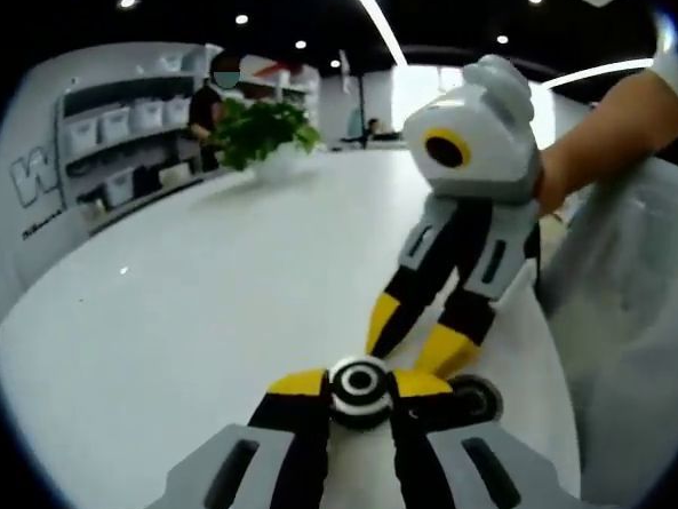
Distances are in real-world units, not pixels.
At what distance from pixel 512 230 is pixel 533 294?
0.474 ft

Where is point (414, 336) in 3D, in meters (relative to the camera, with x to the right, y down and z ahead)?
(0.057, 0.063, 0.171)

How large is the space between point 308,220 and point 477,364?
339mm

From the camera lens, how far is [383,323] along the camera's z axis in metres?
0.149

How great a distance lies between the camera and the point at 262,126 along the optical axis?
1.966 ft

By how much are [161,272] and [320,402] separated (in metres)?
0.328

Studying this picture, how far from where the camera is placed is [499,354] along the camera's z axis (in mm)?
141

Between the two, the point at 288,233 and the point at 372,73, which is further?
the point at 372,73

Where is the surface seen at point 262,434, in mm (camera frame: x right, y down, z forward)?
(-23, 50, 52)

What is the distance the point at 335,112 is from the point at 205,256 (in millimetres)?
5207

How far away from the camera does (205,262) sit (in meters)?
0.302

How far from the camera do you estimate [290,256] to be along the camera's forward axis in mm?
298

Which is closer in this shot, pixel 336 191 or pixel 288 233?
pixel 288 233

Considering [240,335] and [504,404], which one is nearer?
[504,404]

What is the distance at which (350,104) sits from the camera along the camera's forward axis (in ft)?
14.367

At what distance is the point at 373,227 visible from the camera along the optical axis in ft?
1.196

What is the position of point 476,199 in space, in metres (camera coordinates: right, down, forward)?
(0.089, -0.036, 0.138)

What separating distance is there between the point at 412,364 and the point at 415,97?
533.7 centimetres

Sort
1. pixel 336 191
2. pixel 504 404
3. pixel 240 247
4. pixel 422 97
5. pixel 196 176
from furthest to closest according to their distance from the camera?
pixel 422 97 → pixel 196 176 → pixel 336 191 → pixel 240 247 → pixel 504 404

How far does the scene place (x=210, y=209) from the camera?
552mm

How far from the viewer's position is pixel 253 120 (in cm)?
58.5

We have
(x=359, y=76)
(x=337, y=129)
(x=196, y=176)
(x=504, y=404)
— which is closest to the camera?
(x=504, y=404)

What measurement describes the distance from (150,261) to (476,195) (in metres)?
0.450
